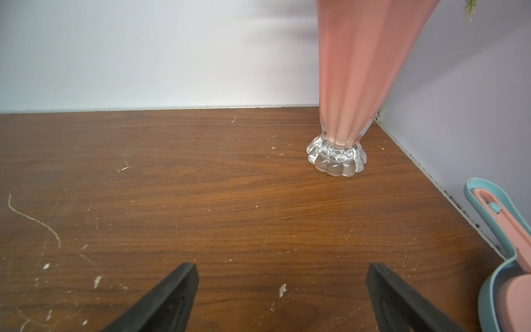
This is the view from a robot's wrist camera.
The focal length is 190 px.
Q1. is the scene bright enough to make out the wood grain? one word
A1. Yes

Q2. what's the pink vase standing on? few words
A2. a brown wooden surface

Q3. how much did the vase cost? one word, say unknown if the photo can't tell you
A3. Unknown

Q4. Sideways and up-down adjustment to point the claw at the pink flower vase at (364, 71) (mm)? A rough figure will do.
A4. Right 89 millimeters / up 84 millimeters.

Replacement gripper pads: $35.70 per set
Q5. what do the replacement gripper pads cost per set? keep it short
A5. $35.70 per set

